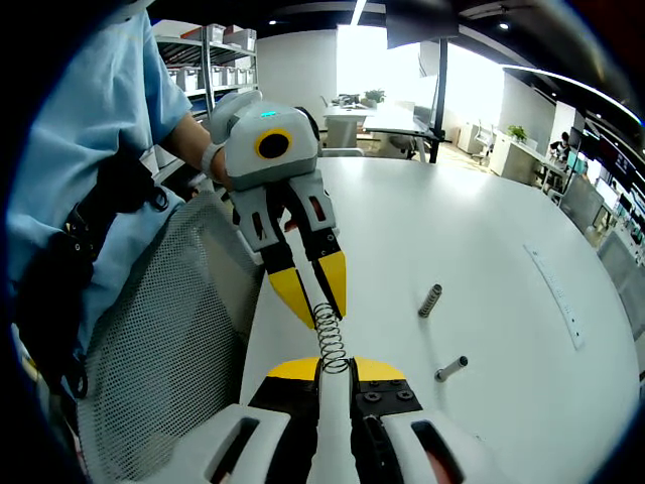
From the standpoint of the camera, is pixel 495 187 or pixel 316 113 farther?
pixel 316 113

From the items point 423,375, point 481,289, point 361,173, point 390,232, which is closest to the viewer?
point 423,375

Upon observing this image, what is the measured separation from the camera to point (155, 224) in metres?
0.18

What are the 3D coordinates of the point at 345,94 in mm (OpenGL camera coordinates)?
(248, 3055, -3156)

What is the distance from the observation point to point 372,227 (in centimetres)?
40.2

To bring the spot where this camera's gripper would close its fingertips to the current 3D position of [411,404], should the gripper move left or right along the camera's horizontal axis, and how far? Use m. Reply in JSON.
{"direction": "right", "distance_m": 0.026}

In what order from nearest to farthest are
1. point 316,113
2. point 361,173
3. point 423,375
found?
point 423,375 → point 361,173 → point 316,113

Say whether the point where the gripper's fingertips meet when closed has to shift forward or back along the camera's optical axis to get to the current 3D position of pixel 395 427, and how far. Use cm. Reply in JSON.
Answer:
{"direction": "back", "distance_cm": 7.7}

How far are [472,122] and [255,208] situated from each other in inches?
187.88

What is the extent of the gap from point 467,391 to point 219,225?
1.330ft

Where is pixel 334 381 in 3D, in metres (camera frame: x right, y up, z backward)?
(0.002, -0.140, -0.210)

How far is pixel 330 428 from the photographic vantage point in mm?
171

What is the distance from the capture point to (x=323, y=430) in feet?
0.56

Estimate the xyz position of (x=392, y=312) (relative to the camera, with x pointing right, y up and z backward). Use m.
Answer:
(0.081, -0.074, -0.273)

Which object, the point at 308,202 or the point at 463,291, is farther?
the point at 463,291

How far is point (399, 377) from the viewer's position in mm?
82

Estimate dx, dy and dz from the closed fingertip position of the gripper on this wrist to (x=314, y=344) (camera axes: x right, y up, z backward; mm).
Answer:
(-25, -44, -117)

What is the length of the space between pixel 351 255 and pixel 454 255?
0.625 feet

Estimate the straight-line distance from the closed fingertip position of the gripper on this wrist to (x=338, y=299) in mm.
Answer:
40

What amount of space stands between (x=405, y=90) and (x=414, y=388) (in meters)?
4.41

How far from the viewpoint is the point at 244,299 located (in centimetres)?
31.9

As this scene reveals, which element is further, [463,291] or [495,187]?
[495,187]

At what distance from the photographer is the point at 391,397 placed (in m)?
0.07

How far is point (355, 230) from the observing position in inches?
15.55

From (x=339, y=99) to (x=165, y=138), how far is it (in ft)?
12.98

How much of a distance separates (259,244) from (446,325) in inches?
10.02

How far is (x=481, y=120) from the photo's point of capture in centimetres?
282.3
